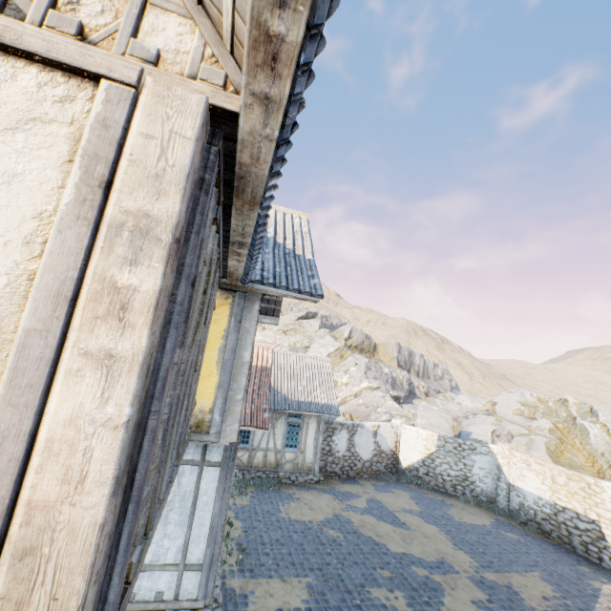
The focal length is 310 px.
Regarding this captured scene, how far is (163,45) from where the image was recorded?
191 centimetres

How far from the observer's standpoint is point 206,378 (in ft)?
19.0

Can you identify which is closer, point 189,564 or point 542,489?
point 189,564

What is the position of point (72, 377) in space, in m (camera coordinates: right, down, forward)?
(-1.07, 0.33, 1.40)

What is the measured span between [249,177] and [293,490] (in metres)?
15.3

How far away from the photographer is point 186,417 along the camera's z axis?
3.92 m

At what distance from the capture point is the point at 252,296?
251 inches

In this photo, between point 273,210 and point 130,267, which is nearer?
point 130,267

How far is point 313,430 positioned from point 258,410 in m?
5.99

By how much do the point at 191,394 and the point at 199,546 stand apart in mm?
3914

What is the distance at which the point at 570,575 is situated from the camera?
10391 mm

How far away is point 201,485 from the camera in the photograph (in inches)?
236

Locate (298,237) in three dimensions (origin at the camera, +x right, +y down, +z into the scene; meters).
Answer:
(-0.19, -1.79, 8.00)

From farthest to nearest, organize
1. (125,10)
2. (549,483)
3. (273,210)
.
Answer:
(549,483) > (273,210) > (125,10)

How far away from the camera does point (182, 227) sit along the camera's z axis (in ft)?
5.84

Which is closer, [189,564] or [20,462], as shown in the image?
[20,462]

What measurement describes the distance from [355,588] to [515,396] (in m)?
24.1

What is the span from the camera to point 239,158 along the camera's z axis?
2.21 metres

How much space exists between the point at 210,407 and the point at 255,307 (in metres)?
2.09

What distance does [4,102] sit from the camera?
1.51 metres

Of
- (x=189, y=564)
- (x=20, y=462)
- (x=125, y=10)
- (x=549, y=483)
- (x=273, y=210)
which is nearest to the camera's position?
(x=20, y=462)

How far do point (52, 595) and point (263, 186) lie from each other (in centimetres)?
261

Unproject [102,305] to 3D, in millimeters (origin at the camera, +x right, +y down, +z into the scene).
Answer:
(-982, 2, 1479)
